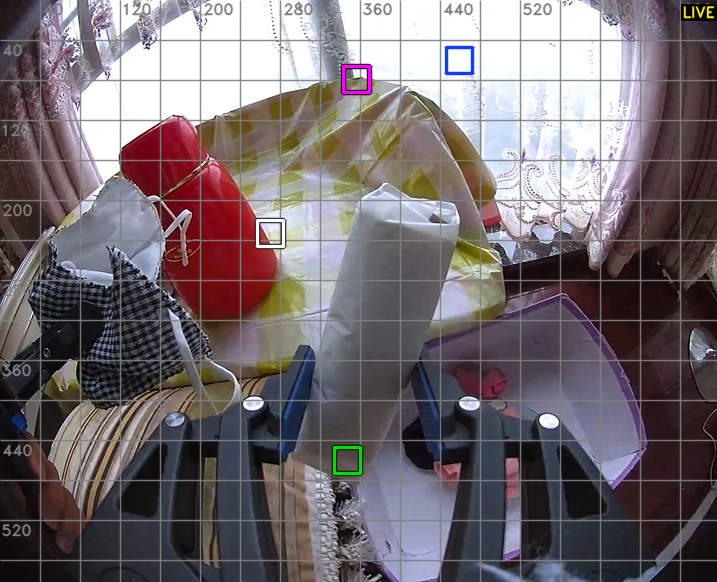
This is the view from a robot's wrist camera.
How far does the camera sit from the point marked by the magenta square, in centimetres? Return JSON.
{"value_cm": 54.3}
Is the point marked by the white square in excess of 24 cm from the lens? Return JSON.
{"value": true}
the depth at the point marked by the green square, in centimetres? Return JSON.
{"value_cm": 10.2}
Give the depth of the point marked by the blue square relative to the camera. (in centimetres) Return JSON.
{"value_cm": 52.8}
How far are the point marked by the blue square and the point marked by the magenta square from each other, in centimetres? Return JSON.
{"value_cm": 28.8}
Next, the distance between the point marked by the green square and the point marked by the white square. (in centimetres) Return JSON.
{"value_cm": 36.5}
